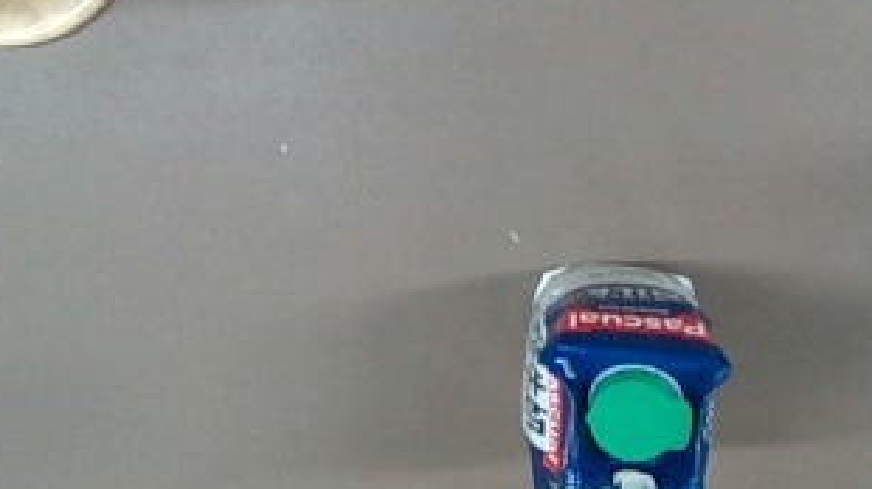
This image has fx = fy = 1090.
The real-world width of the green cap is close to 0.034 m.
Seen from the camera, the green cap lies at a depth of 0.371 m.
